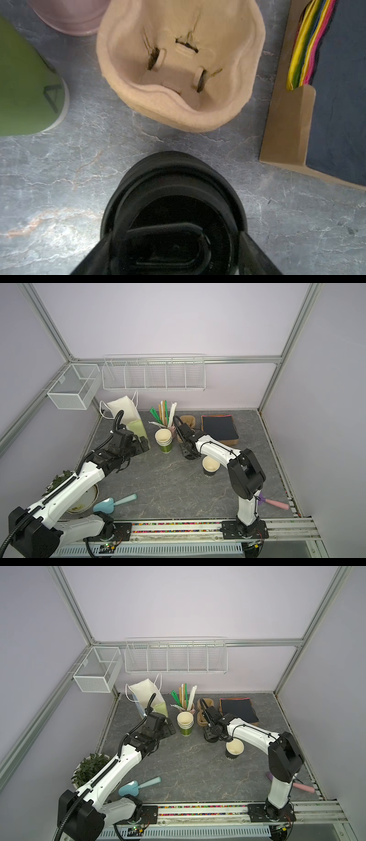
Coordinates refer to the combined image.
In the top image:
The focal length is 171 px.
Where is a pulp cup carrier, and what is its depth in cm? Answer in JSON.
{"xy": [181, 105], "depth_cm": 11.1}
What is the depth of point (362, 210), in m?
0.202
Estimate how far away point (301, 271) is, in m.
0.194
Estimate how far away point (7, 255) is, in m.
0.161
